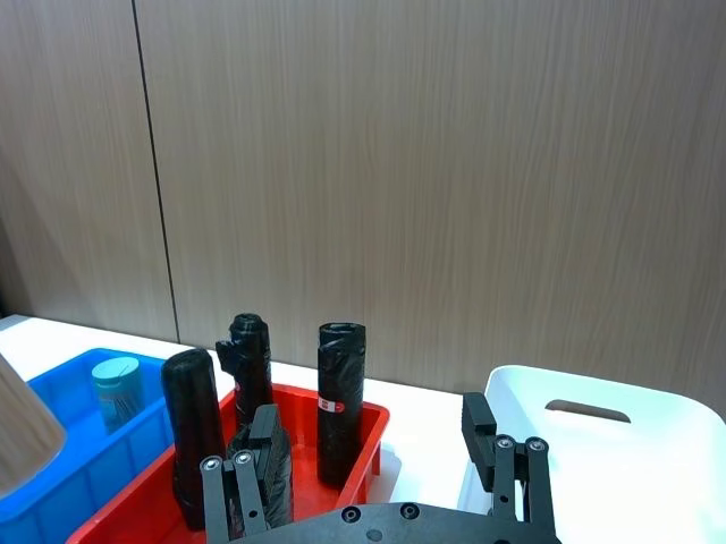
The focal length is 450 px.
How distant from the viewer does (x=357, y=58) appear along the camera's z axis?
53.1 centimetres

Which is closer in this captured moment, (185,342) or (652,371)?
(652,371)

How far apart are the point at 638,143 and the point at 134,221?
696 millimetres

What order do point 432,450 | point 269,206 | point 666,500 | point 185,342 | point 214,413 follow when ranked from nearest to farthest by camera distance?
point 214,413
point 666,500
point 432,450
point 269,206
point 185,342

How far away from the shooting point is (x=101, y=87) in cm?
64.8

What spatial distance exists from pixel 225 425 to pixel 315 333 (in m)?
0.221

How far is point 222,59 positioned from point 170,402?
446mm

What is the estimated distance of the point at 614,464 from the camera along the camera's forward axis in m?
0.449

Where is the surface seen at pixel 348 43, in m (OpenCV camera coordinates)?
(-0.014, -0.274, 0.529)

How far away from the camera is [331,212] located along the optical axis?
0.600 m

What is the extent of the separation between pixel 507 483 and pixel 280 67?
562 mm

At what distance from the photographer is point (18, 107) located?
27.59 inches

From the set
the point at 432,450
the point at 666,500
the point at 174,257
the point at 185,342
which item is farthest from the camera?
the point at 185,342

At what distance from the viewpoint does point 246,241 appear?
2.145 ft

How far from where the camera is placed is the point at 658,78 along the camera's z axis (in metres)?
0.447

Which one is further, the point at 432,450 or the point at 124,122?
the point at 124,122

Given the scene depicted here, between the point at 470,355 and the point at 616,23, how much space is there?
40.9 cm

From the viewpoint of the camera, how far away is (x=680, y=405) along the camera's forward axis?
16.20 inches

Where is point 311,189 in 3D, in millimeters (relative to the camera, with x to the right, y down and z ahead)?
(-66, -111, 599)

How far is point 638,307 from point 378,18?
451mm

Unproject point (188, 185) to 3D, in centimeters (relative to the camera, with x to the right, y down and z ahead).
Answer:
(-25.3, -12.9, 65.6)

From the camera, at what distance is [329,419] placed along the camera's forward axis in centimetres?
43.0

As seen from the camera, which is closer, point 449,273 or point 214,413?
point 214,413
